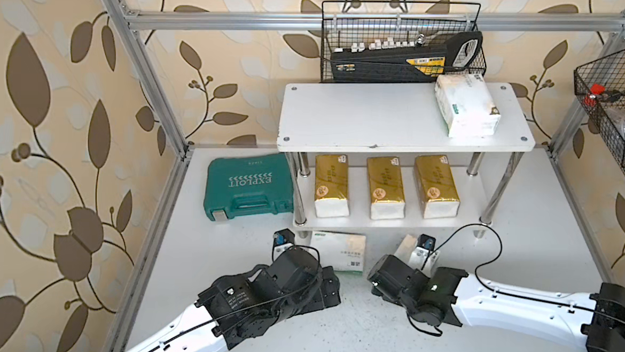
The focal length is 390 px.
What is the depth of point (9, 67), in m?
0.642
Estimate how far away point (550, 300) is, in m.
0.495
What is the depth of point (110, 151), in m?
0.917
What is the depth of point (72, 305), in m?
0.795
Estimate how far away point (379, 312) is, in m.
0.903
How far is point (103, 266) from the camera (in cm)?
88.8
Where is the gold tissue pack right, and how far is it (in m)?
(439, 196), 0.933 m
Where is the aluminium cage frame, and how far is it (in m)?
(142, 28), 0.966 m
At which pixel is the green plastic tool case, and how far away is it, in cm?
(251, 184), 107.0 cm
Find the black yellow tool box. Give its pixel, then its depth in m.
(418, 58), 0.827 m
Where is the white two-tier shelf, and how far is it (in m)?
(361, 122), 0.796 m
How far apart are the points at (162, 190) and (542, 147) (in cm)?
119.3
